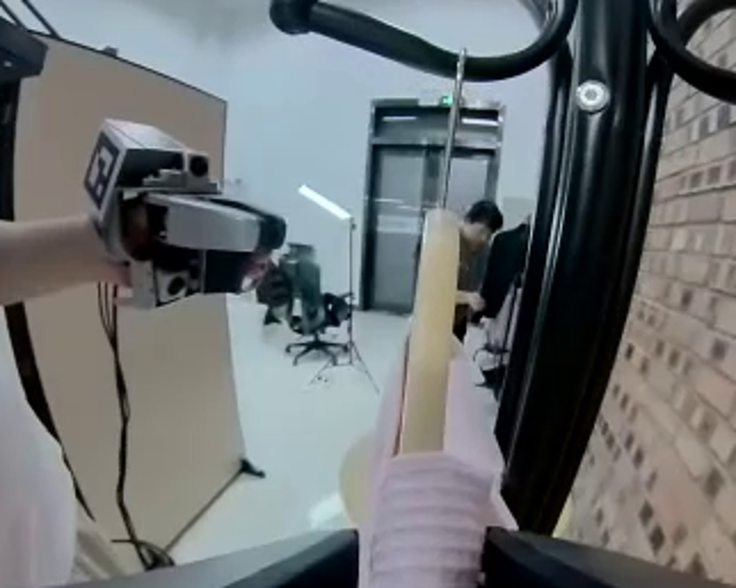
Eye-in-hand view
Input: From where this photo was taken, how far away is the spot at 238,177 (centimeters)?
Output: 326.7 cm
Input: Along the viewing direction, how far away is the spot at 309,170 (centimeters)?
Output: 304.1 cm
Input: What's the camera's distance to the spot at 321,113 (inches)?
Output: 114.3 in
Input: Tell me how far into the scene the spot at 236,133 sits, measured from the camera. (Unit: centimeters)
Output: 318.9 cm
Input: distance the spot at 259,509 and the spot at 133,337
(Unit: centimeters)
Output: 84.3 cm
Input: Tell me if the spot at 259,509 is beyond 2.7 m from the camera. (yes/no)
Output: no
